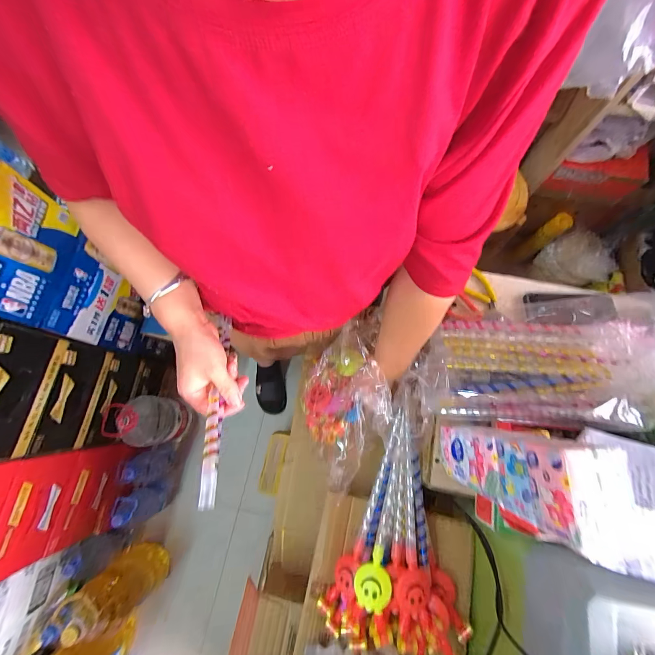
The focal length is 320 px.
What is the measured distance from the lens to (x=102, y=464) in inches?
38.55

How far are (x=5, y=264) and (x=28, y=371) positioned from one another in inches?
9.00

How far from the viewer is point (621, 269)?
44.73 inches

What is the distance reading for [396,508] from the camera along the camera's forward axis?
518mm

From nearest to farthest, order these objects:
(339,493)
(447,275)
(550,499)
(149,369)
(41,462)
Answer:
(550,499)
(447,275)
(339,493)
(41,462)
(149,369)

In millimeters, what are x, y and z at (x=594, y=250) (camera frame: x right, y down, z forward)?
(1003, -287, 1197)

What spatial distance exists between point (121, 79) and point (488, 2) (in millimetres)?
192

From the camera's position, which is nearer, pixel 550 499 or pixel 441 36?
pixel 441 36

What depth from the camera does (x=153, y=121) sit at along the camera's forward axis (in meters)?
0.191

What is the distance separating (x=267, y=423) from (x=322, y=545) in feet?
2.384

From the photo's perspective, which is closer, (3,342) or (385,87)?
(385,87)

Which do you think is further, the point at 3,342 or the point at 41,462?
the point at 41,462

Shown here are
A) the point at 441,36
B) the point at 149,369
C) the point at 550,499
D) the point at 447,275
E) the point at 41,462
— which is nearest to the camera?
the point at 441,36

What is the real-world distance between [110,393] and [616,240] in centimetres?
183.4

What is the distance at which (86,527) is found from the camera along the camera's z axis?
97.1 cm

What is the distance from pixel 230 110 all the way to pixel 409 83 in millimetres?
99

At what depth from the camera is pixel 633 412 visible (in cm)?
36.0

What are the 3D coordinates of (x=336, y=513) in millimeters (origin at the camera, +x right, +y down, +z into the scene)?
(16, 322, 550)

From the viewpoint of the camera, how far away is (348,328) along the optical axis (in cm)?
48.3

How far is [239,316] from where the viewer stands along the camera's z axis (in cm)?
40.9

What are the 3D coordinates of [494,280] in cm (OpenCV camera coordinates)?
(30.5, -8.6, 58.4)

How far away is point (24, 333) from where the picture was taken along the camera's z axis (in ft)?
2.218

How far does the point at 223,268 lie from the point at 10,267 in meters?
0.650
